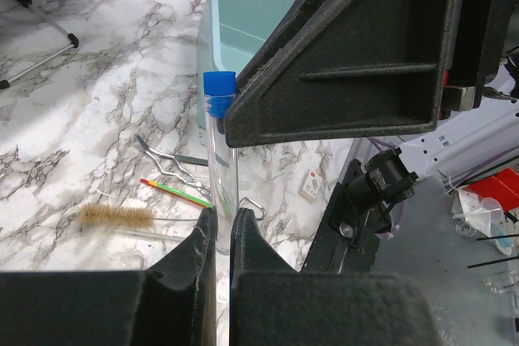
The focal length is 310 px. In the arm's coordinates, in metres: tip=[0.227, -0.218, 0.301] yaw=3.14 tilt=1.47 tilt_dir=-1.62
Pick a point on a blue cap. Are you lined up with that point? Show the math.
Blue cap: at (218, 79)
Going straight down, the gripper lands at: (138, 315)
Offset right in the picture ≈ -0.026 m (as if seen from straight overhead; perspective puts the point's pixel right of the landing spot)
Offset up in the picture ≈ 0.031 m
Picture right, in the arm's axes = (cos(yaw), sin(yaw)) = (cos(3.14), sin(3.14)) = (-1.000, 0.002)
Picture up, in the arm's axes = (-sin(yaw), cos(yaw)) = (-0.002, -1.000)
Move = offset right · picture right + offset up · picture up = -0.026 · (-1.000, 0.002) + 0.031 · (-0.002, -1.000) = (0.026, -0.031) m
Target = tip + move = (0.227, -0.218) + (0.026, -0.031) = (0.253, -0.249) m
Distance to move = √(0.026² + (-0.031)²) = 0.040 m
Lined up (within 0.02 m)? 0.040 ≥ 0.02, so no
